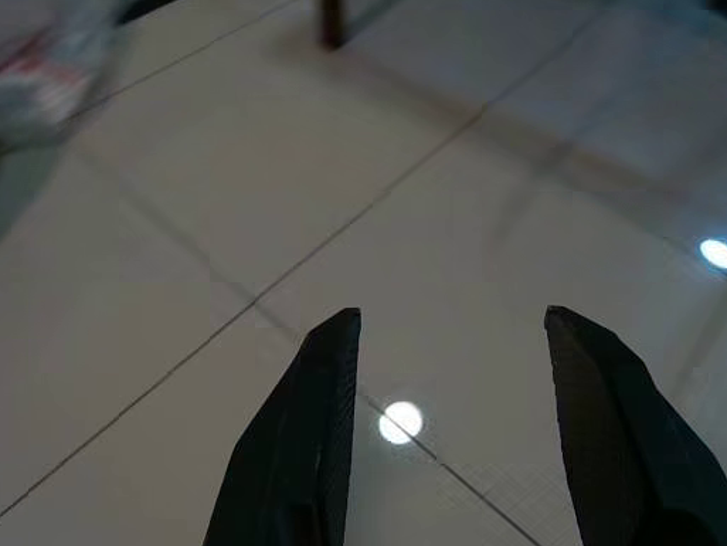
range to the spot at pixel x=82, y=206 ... 942 millimeters
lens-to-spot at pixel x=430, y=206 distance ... 933 millimeters
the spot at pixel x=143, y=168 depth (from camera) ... 986 millimeters
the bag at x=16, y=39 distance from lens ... 972 millimeters
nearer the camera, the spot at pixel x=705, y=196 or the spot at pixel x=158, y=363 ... the spot at pixel x=158, y=363
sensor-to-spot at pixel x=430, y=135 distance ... 1029 millimeters
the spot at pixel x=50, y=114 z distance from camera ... 988 millimeters
